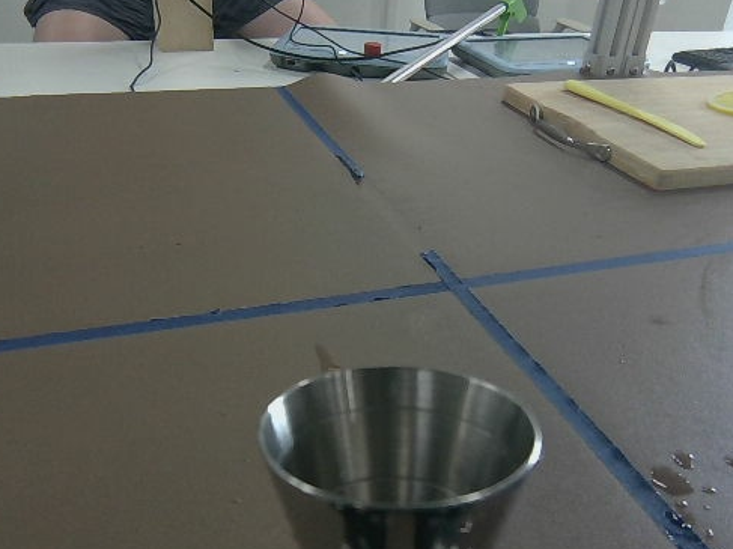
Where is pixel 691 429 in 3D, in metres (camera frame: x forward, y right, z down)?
(0.305, 0.140, 0.067)

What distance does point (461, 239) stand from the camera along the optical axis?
1.468ft

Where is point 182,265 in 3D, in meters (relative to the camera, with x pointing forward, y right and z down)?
(0.396, -0.105, -0.005)

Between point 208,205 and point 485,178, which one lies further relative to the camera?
point 485,178

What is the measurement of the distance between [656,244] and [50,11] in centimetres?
128.5

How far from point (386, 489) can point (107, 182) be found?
0.385m

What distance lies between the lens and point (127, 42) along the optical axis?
126.6cm

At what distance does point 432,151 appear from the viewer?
0.582 metres

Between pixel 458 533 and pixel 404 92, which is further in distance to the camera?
pixel 404 92

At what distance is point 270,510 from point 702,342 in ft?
0.793

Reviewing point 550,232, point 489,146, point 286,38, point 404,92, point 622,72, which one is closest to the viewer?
point 550,232

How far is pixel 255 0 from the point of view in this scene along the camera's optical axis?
4.929 ft

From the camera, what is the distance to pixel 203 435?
0.918ft

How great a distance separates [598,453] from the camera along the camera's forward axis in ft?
0.945

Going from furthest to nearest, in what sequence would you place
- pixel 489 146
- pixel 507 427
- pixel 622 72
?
pixel 622 72, pixel 489 146, pixel 507 427

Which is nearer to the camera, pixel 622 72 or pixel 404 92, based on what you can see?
pixel 404 92

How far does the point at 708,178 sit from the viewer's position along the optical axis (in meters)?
0.547

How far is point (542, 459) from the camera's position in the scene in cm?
28.2

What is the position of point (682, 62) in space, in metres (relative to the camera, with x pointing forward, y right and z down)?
(1.413, 0.621, -0.417)

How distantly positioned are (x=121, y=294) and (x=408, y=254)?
0.549 ft

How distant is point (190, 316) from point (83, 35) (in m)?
1.150

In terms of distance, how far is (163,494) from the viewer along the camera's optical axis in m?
0.252

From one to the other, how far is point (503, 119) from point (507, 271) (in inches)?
11.66
